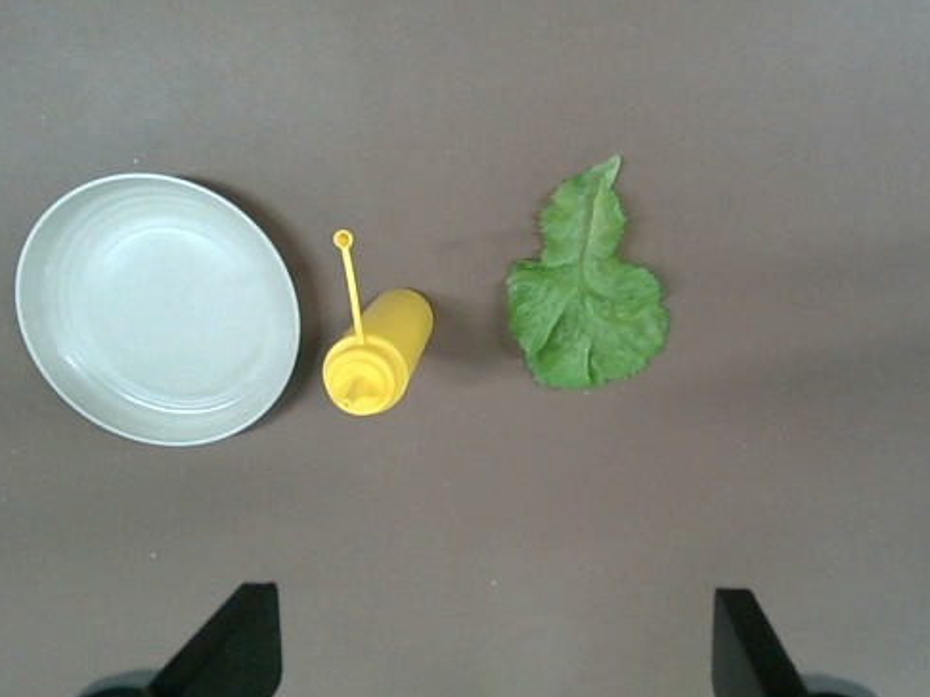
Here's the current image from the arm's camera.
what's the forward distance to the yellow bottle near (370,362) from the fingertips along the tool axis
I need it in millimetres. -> 244 mm.
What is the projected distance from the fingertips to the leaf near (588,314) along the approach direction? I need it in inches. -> 14.8 in.
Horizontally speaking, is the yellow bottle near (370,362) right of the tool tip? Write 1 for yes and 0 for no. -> 0
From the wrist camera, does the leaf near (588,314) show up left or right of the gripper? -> Right.
